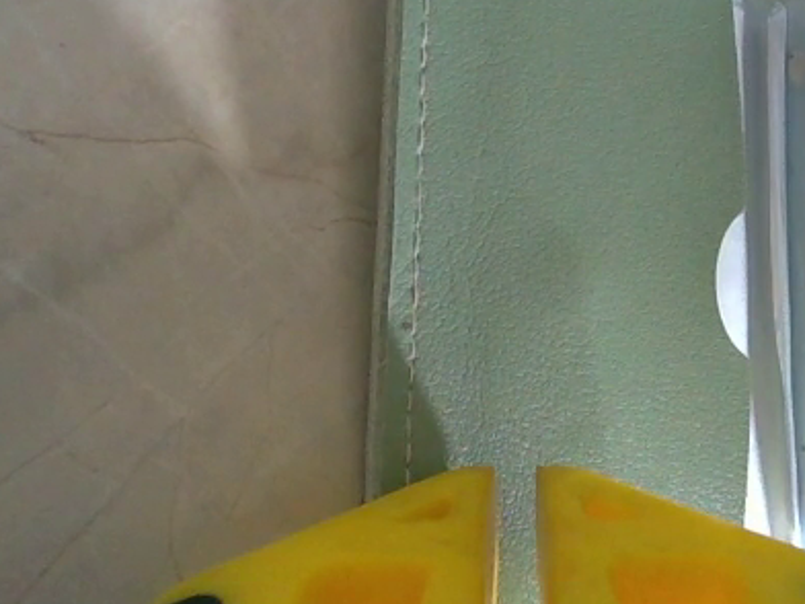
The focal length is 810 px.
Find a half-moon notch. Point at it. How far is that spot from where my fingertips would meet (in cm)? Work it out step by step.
Where the fingertips would meet: pixel (514, 511), depth ≈ 9.3 cm
Half-moon notch: pixel (734, 290), depth ≈ 12.7 cm
Forward = object depth - fingertip depth = 12.7 - 9.3 = 3.4 cm
Right of the fingertips ≈ 3.5 cm
Down from the fingertips ≈ -2.2 cm
Distance = √(forward² + right² + down²) = √(3.4² + 3.5² + (-2.2)²) = 5.4 cm
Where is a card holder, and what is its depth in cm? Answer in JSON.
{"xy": [561, 224], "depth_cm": 10.8}
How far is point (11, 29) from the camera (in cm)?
7.4
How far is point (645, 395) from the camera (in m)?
0.115
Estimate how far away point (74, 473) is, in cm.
7.5
